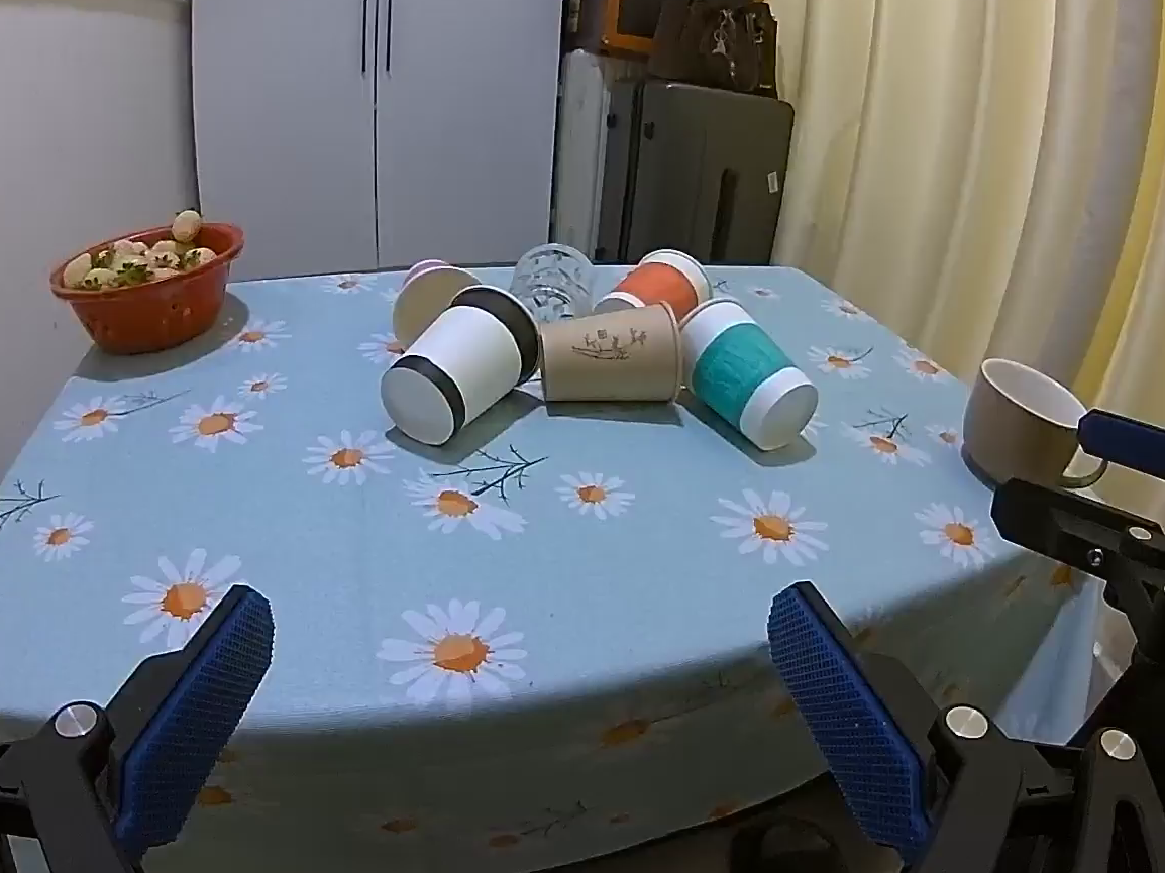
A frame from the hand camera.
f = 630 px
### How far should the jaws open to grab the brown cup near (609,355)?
0.058 meters

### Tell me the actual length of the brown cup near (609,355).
0.088 meters

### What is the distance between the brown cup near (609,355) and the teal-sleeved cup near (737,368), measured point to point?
0.082 meters

